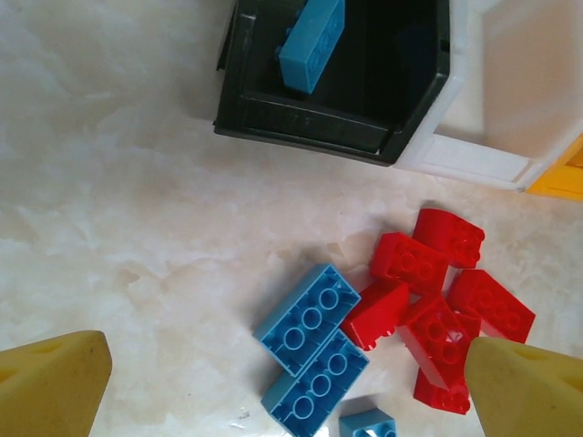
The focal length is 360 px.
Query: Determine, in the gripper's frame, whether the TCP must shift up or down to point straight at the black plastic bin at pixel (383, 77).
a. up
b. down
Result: a
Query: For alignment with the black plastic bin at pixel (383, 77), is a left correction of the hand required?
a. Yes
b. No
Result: b
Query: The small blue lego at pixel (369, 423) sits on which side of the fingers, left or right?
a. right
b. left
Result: a
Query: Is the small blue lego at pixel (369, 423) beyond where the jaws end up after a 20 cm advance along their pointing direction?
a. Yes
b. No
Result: b
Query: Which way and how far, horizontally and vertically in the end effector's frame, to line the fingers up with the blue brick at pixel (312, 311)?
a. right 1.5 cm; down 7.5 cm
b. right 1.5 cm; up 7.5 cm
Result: a
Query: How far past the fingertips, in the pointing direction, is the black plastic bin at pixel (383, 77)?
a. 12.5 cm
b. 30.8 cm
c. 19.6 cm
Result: c
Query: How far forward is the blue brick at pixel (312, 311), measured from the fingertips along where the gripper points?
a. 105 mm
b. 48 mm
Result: a
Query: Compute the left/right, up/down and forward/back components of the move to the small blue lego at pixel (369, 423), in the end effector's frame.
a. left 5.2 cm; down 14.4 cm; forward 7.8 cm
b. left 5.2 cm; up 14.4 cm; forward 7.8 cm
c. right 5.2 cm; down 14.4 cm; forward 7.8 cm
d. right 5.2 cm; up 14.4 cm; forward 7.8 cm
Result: c
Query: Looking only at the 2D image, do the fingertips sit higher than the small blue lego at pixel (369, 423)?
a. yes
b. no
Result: a
